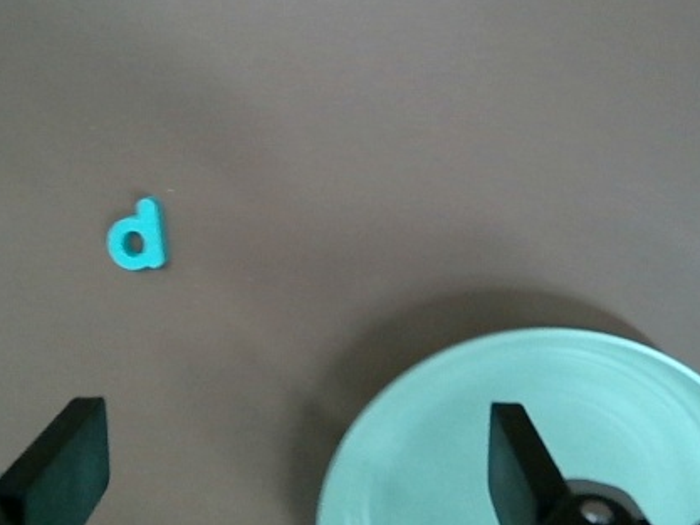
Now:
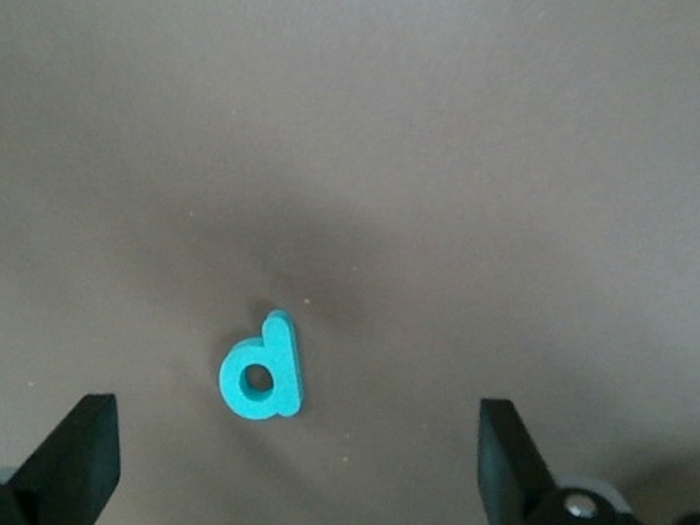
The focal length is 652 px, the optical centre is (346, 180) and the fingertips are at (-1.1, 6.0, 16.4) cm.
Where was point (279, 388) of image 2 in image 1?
[149, 248]
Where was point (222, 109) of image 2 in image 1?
[117, 51]
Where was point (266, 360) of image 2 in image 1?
[140, 228]
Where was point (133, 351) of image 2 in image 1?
[48, 222]
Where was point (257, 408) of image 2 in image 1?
[133, 262]
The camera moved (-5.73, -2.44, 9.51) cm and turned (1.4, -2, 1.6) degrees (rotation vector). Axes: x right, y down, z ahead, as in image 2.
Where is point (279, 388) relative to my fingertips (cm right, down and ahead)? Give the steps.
In image 1: (149, 248)
Lens distortion: small
Without the rotation = (149, 248) rotated by (-1.4, 2, -1.6) degrees = (175, 269)
Shift in y = 269 - 388 = -119 px
Pixels from centre = 269 - 180 = 89 px
Depth = (focal length × move down - pixels from centre × move ahead) / shift = (652 × (-2.44) - 89 × 9.51) / (-119) = (-1590.88 - 846.39) / (-119) = -2437.27 / (-119) = 20.5 cm
Right of the camera = (x - centre x) × depth / focal length = (279 - 346) × 20.5 / 652 = -2.1 cm
Down from the camera = (y - centre y) × depth / focal length = (388 - 180) × 20.5 / 652 = 6.5 cm
From the fingertips = (right, down, depth) - fingertips = (-2.1, 6.5, 20.5) - (-1.1, 6.0, 16.4) = (-1.0, 0.5, 4.1) cm
Between the fingers? no
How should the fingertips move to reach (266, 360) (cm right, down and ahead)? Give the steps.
In image 1: (140, 228)
Lens distortion: small
Without the rotation = (140, 228) rotated by (-1.4, 2, -1.6) degrees = (166, 249)
Shift in y = 249 - 360 = -111 px
Pixels from centre = 249 - 180 = 69 px
Depth = (focal length × move down - pixels from centre × move ahead) / shift = (652 × (-2.44) - 69 × 9.51) / (-111) = (-1590.88 - 656.19) / (-111) = -2247.07 / (-111) = 20.2 cm
Right of the camera = (x - centre x) × depth / focal length = (266 - 346) × 20.2 / 652 = -2.5 cm
Down from the camera = (y - centre y) × depth / focal length = (360 - 180) × 20.2 / 652 = 5.6 cm
From the fingertips = (right, down, depth) - fingertips = (-2.5, 5.6, 20.2) - (-1.1, 6.0, 16.4) = (-1.4, -0.4, 3.8) cm
Between the fingers? no
